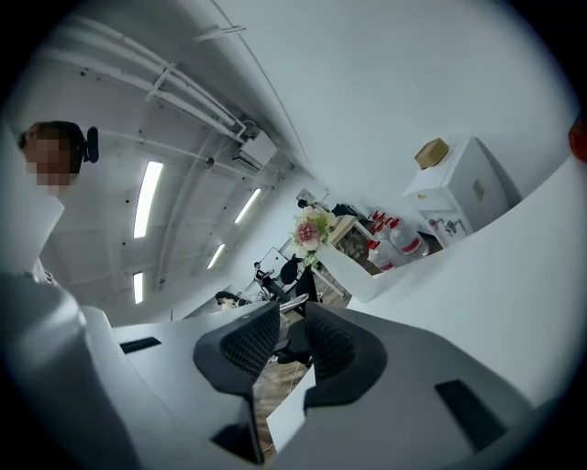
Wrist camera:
Question: Check the photo: how much farther is the spot at (209, 133) than the spot at (339, 134)?
1) 95 centimetres 2) 162 centimetres 3) 55 centimetres
Answer: 1

Question: Where along the depth axis is the spot at (413, 190), counting from the camera?
1) 13 centimetres 2) 7 centimetres 3) 24 centimetres 4) 47 centimetres
Answer: 4

Question: How far are the spot at (276, 228) and the spot at (209, 133) from each other?
1) 550 centimetres 2) 379 centimetres 3) 1154 centimetres 4) 796 centimetres
Answer: 2

Question: how far is it the spot at (375, 194) to the spot at (371, 190)
1) 5 centimetres 2) 7 centimetres 3) 17 centimetres 4) 11 centimetres
Answer: 2

Question: Distance, the spot at (339, 134) to the spot at (325, 161)?
1) 110 centimetres 2) 188 centimetres
Answer: 1

Question: Is the camera more than 200 centimetres away from the spot at (276, 228)?
1) Yes 2) No
Answer: 1

